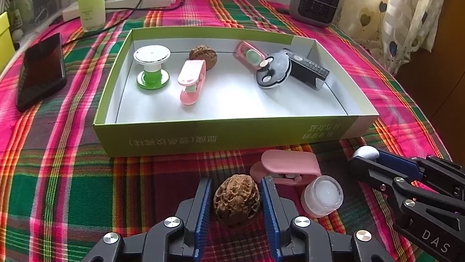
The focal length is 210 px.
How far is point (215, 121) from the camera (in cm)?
12.3
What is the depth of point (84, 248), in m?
0.087
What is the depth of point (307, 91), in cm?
22.4
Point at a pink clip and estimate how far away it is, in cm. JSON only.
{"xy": [290, 167], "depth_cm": 12.9}
